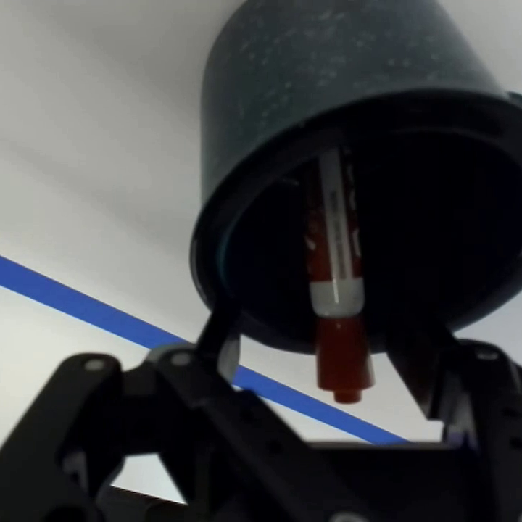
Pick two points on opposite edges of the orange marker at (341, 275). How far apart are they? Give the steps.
Real size: about 1.6 cm
Opposite edges: (308, 279), (362, 274)
Apparent size = sqrt((362 - 308)^2 + (279 - 274)^2) = 54 px
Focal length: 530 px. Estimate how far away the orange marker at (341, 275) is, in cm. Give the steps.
Depth = focal length * real size / apparent size = 530 * 1.6 / 54 = 15.7 cm
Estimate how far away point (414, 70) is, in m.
0.111
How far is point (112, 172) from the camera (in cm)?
23.7
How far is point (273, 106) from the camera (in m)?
0.122
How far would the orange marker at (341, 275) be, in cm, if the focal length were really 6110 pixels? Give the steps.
Depth = focal length * real size / apparent size = 6110 * 1.6 / 54 = 181.0 cm
